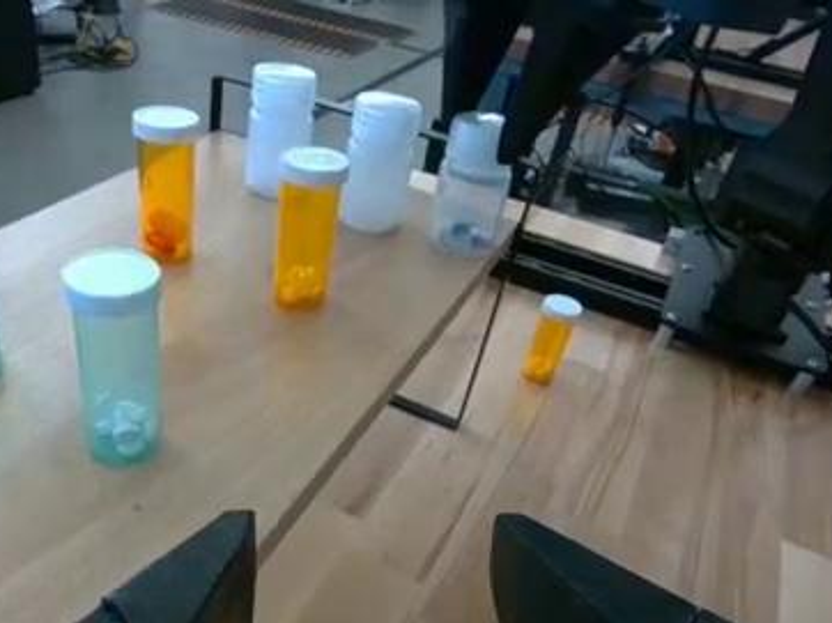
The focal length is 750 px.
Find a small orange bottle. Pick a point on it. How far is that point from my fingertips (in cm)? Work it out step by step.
Where the fingertips would meet: pixel (388, 550), depth ≈ 11.0 cm
Small orange bottle: pixel (164, 125), depth ≈ 29.1 cm
Forward = object depth - fingertip depth = 29.1 - 11.0 = 18.1 cm
Right of the fingertips ≈ -7.1 cm
Down from the fingertips ≈ -13.5 cm
Distance = sqrt(forward^2 + right^2 + down^2) = sqrt(18.1^2 + (-7.1)^2 + (-13.5)^2) = 23.7 cm
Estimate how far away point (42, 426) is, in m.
0.24
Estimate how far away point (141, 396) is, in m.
0.22
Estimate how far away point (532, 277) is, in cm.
65.9
